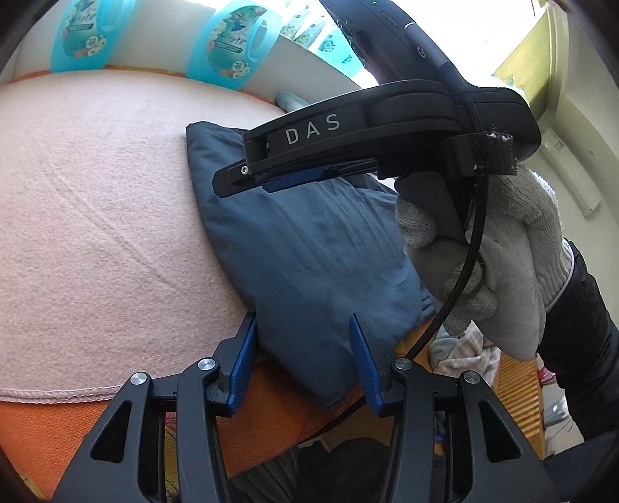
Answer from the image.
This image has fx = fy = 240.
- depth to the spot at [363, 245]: 9.6 inches
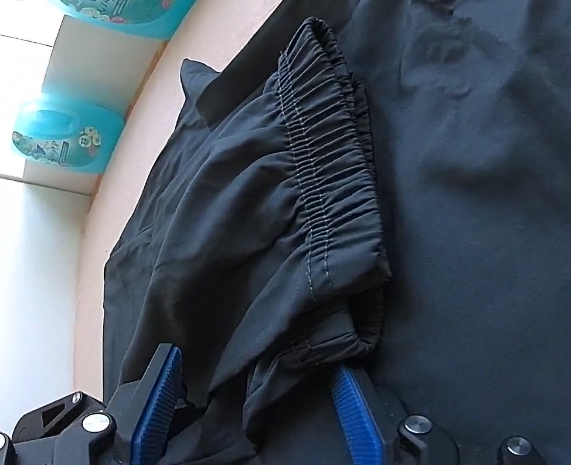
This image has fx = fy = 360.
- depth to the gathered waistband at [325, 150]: 4.3 inches
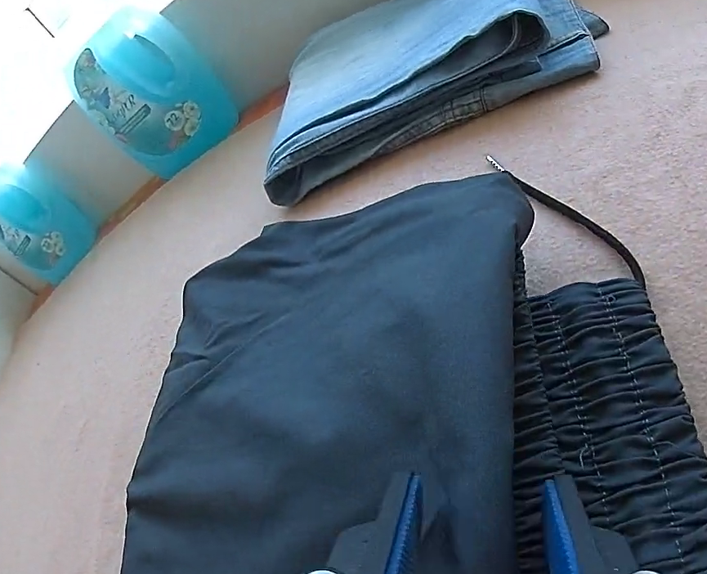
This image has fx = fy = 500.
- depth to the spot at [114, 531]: 11.5 inches
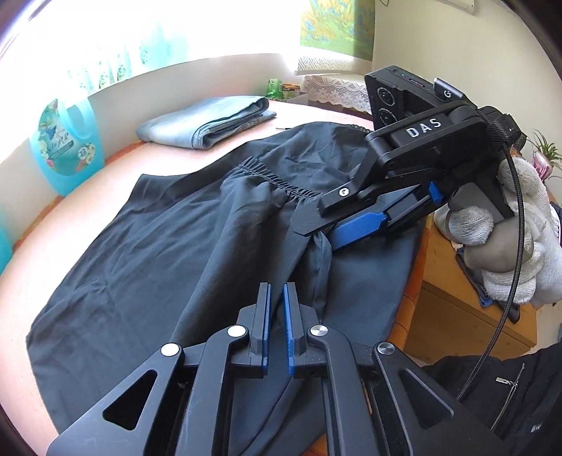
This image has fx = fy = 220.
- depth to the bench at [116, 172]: 13.0 inches
